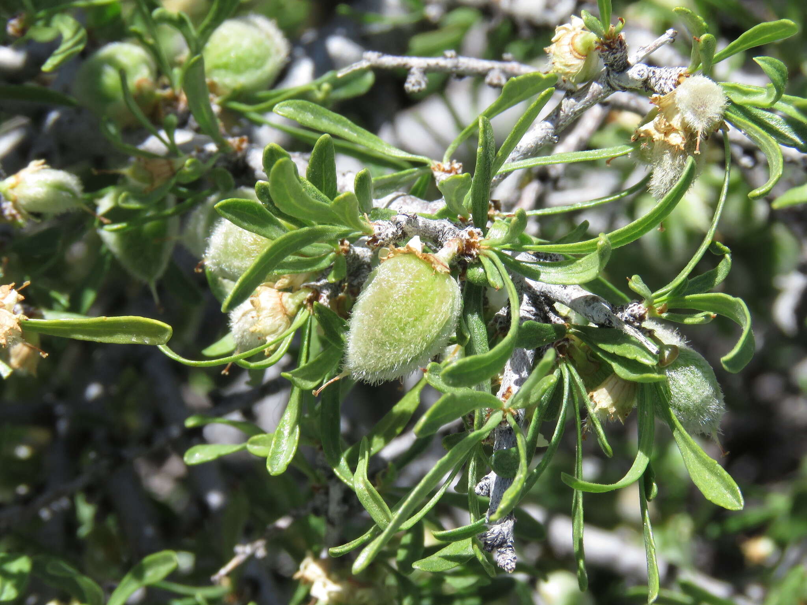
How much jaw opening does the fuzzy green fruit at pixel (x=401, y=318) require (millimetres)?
9 mm
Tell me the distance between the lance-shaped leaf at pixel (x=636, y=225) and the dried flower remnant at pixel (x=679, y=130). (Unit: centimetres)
1.2 cm
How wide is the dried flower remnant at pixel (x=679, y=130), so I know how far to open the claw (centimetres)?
0.6 cm
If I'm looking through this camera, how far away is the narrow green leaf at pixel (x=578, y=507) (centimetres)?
8.8 cm
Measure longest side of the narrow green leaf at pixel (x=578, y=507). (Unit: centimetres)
2.1 cm
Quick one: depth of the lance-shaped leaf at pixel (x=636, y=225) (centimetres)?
8.6 cm
